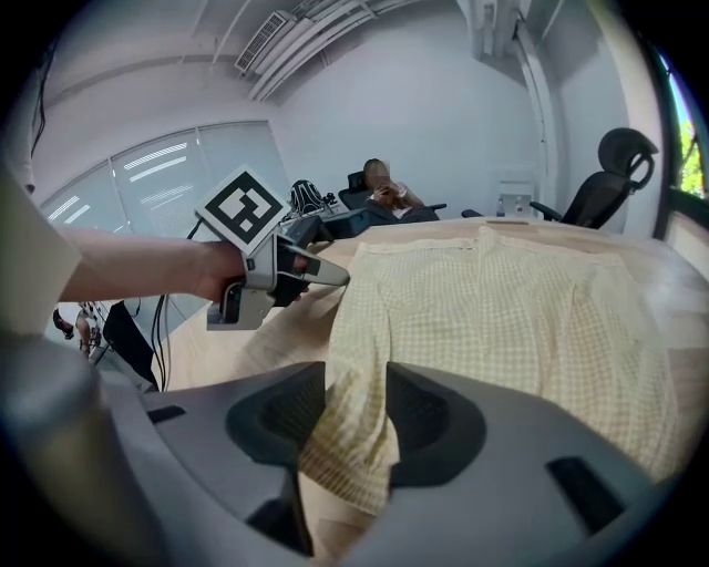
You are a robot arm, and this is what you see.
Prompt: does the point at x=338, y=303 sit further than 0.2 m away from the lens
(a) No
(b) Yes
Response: (b) Yes

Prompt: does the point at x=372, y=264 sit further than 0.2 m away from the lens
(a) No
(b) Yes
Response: (b) Yes

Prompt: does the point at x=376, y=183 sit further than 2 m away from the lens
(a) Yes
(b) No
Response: (b) No

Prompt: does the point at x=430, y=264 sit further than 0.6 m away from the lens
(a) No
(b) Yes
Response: (a) No

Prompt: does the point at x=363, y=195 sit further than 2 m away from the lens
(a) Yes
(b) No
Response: (b) No

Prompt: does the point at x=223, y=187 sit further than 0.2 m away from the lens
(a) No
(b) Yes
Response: (a) No

